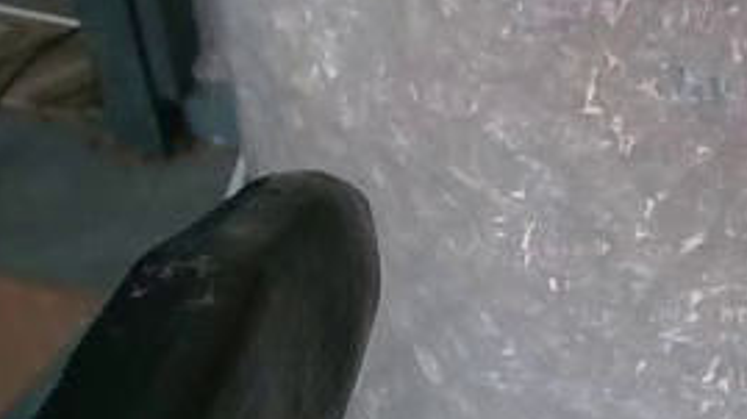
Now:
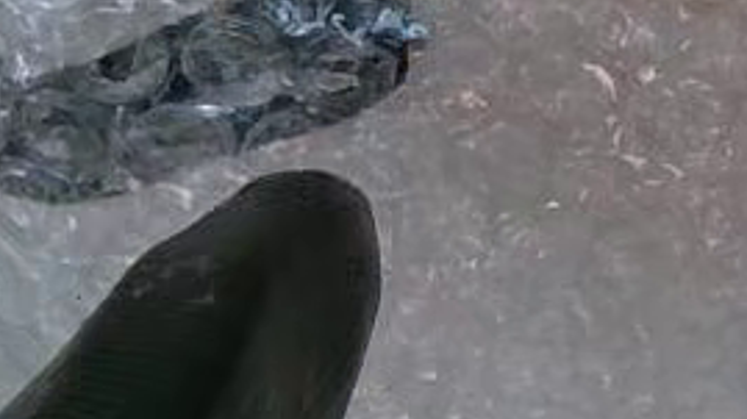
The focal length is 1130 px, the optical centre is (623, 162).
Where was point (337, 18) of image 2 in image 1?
out of view
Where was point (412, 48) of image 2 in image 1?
out of view
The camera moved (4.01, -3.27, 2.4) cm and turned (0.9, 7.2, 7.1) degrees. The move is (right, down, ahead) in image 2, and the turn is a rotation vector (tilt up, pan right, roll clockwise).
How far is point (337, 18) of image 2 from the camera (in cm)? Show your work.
In image 1: out of view, so can't triangulate
Estimated depth ≈ 12.3 cm
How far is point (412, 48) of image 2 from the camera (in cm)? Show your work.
In image 1: out of view, so can't triangulate
Estimated depth ≈ 12.5 cm
